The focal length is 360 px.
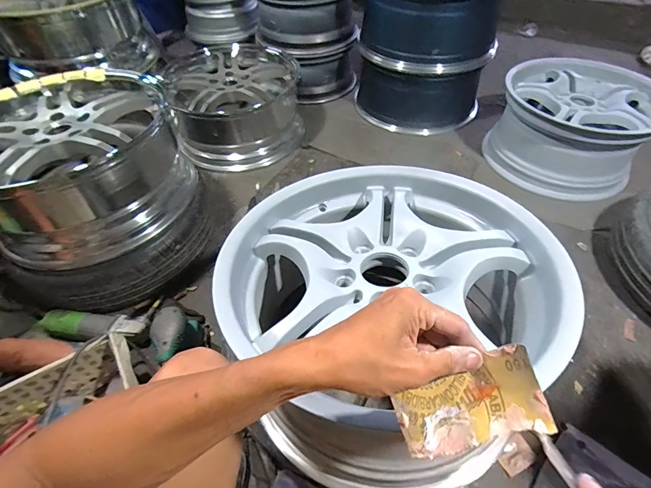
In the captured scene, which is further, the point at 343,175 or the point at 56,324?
the point at 56,324

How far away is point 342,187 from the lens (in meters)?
0.650

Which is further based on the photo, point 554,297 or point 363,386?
point 554,297

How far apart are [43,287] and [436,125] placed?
4.499 feet

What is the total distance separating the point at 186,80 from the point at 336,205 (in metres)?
1.001

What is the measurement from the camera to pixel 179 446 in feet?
0.883

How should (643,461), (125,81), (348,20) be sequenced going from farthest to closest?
(348,20) > (125,81) > (643,461)

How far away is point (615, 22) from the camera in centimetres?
159.8

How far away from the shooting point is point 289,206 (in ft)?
2.032

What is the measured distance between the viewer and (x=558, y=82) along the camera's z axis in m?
1.125

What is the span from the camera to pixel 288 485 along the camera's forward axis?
62.7 centimetres

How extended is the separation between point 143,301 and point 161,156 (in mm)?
381

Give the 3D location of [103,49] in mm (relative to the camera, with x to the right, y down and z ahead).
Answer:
(-769, -672, 1236)

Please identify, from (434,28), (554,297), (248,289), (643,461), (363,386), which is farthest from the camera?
(434,28)

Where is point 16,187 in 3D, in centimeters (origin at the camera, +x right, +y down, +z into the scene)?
(-56.8, -10.4, 65.6)

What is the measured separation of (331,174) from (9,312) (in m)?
0.988

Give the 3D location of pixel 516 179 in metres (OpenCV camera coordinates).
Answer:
(0.621, -0.211, 1.159)

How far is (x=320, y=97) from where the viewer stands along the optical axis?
58.25 inches

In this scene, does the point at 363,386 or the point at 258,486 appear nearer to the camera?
the point at 363,386

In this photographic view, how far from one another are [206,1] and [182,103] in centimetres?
49.3

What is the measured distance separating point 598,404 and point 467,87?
1059 millimetres

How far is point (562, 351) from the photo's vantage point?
1.190 ft

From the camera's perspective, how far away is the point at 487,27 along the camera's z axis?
44.87 inches
